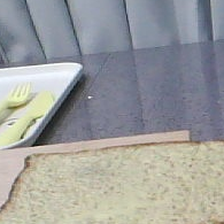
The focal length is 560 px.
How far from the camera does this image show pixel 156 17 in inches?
29.91

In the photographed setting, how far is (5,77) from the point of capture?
27.43 inches

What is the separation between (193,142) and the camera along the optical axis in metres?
0.337

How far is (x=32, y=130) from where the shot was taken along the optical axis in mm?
473

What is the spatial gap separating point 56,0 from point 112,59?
4.35 inches

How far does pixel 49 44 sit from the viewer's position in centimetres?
78.7

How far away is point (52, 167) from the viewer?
33.8cm

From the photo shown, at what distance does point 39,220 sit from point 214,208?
8.6 cm

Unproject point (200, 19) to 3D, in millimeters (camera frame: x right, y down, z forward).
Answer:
(117, -123, 753)

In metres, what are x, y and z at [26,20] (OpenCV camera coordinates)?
(-0.111, -0.121, 0.784)

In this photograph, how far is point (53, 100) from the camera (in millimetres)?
576

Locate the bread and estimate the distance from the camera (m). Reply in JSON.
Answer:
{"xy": [129, 206], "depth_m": 0.275}

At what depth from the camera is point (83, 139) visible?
1.556 ft
